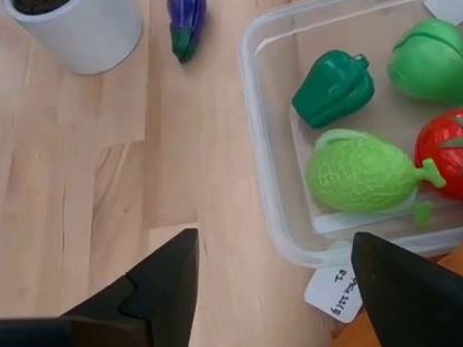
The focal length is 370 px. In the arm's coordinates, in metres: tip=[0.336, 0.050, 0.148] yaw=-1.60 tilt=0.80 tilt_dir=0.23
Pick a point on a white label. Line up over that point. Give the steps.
White label: pixel (332, 295)
Going straight down, the gripper lands at: (309, 297)
Gap right in the picture ≈ 0.015 m
Gap up in the picture ≈ 0.000 m
Picture right, in the arm's axes = (cos(yaw), sin(yaw)) = (cos(-1.60), sin(-1.60)) = (-0.029, -1.000)
Picture up, in the arm's axes = (-sin(yaw), cos(yaw)) = (1.000, -0.029)
Move = gap right * picture right + gap up * picture up = 0.015 * (-0.029, -1.000) + 0.000 * (1.000, -0.029) = (0.000, -0.015) m
Target = tip + move = (0.336, 0.050) + (0.000, -0.015) = (0.336, 0.035) m
Distance to move = sqrt(0.000^2 + (-0.015)^2) = 0.015 m
Lined up before the move (within 0.02 m)? 0.015 < 0.02, so yes
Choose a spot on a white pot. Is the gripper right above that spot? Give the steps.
White pot: pixel (89, 30)
Going straight down, the gripper lands at: (309, 297)
Gap right in the picture ≈ -0.165 m
Gap up in the picture ≈ 0.217 m
Picture right, in the arm's axes = (cos(yaw), sin(yaw)) = (cos(-1.60), sin(-1.60)) = (-0.029, -1.000)
Picture up, in the arm's axes = (-sin(yaw), cos(yaw)) = (1.000, -0.029)
Move = gap right * picture right + gap up * picture up = -0.165 * (-0.029, -1.000) + 0.217 * (1.000, -0.029) = (0.222, 0.159) m
Target = tip + move = (0.336, 0.050) + (0.222, 0.159) = (0.558, 0.209) m
Distance to move = sqrt(0.222^2 + 0.159^2) = 0.273 m
Lined up (within 0.02 m)? 0.273 >= 0.02, so no
